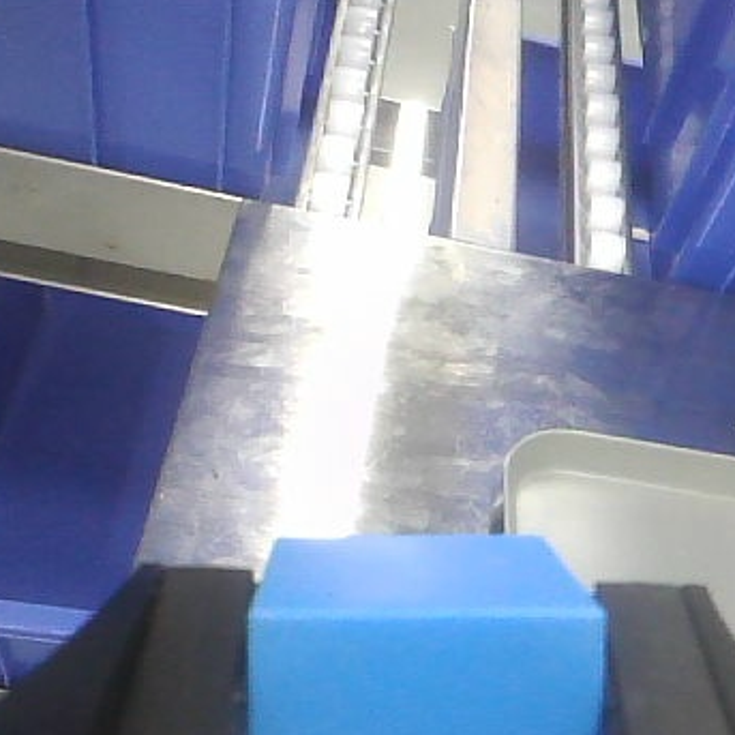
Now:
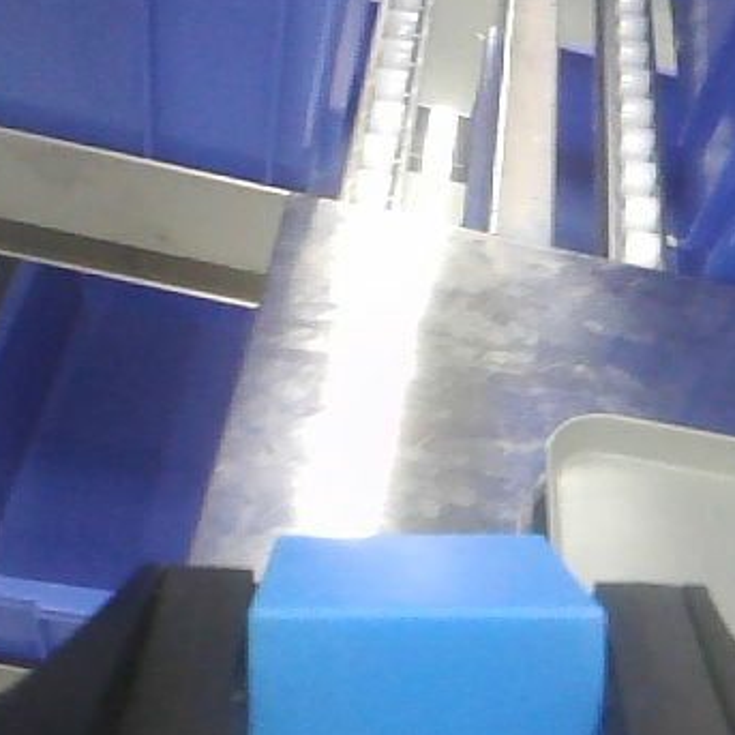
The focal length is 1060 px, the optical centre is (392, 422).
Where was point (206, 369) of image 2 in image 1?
[172, 375]
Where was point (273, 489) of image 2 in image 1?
[217, 517]
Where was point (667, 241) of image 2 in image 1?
[636, 236]
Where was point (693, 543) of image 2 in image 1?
[659, 562]
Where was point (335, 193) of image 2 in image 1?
[290, 199]
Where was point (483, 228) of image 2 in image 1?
[443, 233]
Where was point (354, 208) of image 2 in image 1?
[309, 215]
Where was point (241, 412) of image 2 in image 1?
[187, 433]
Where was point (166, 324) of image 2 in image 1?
[130, 329]
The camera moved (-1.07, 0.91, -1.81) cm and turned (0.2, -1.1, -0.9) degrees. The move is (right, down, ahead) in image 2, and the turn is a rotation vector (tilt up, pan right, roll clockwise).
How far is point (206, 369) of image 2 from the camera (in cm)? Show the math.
Same point in image 1: (172, 375)
Lens distortion: small
Corrected for the turn = (172, 375) rotated by (-0.2, 1.1, 0.9) degrees = (194, 376)
Parallax in x = 194 - 206 = -12 px
Pixels from centre = 194 - 392 = -198 px
Depth = (focal length × move right - pixels from centre × move ahead) / parallax = (1060 × (-1.07) - (-198) × (-1.81)) / (-12) = (-1134.2 - 358.38) / (-12) = -1492.58 / (-12) = 124.4 cm
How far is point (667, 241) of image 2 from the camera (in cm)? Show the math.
Same point in image 1: (636, 236)
Lens distortion: small
Corrected for the turn = (636, 236) rotated by (-0.2, 1.1, 0.9) degrees = (660, 243)
Parallax in x = 660 - 667 = -7 px, too small to triangulate
Depth ≈ 63.1 cm
